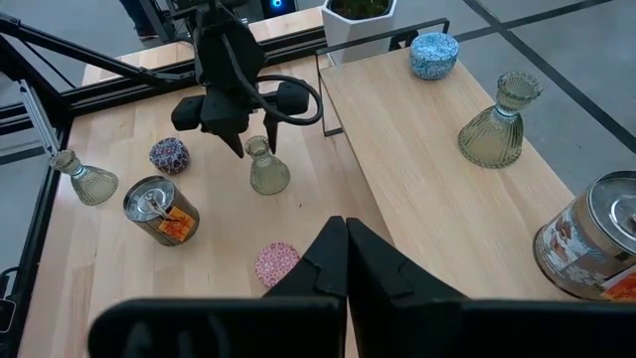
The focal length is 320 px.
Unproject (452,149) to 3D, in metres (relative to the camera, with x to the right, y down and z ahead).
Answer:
(0.161, -0.033, 0.378)

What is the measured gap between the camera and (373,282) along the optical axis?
70 mm

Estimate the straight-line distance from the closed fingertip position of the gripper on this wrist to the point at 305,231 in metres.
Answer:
0.396

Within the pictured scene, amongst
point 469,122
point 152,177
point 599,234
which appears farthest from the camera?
point 152,177

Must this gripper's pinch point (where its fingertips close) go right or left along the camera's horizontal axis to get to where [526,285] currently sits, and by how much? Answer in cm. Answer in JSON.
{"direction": "right", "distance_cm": 17.9}

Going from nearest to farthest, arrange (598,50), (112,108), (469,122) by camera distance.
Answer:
(469,122), (112,108), (598,50)

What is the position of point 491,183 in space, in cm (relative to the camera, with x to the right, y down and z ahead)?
(19.1, 0.6, 34.9)

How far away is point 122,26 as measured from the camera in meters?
2.350

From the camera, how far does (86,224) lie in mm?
547

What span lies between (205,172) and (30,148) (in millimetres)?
403

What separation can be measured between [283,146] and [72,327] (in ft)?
1.378

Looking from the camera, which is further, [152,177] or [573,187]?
[573,187]

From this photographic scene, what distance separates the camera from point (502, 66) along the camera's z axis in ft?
6.005

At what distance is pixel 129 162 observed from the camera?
0.614 meters

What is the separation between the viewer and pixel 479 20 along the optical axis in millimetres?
2083

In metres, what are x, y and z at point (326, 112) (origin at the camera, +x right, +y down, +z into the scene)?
(0.020, -0.127, 0.631)

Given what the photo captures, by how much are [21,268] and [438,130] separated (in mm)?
658

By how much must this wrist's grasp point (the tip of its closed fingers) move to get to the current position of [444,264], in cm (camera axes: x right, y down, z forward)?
(11.3, 6.4, 19.8)

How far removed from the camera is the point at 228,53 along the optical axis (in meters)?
0.313

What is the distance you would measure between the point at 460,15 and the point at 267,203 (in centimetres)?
221.6

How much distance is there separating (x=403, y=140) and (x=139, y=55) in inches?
28.92

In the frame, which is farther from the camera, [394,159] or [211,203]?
[211,203]

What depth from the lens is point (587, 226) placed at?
0.235 m

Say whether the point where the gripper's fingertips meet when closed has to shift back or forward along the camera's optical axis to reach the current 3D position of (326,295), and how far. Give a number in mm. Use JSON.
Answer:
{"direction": "back", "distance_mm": 50}

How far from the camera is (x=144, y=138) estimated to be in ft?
2.115

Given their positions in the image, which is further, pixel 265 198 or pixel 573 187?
pixel 573 187

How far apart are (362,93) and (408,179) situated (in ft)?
0.488
